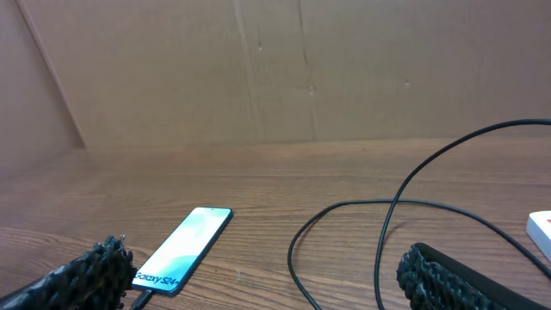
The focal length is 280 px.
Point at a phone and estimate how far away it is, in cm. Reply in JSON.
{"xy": [165, 272], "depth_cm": 34.7}
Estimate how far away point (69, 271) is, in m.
0.069
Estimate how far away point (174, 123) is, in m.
0.783
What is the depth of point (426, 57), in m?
0.507
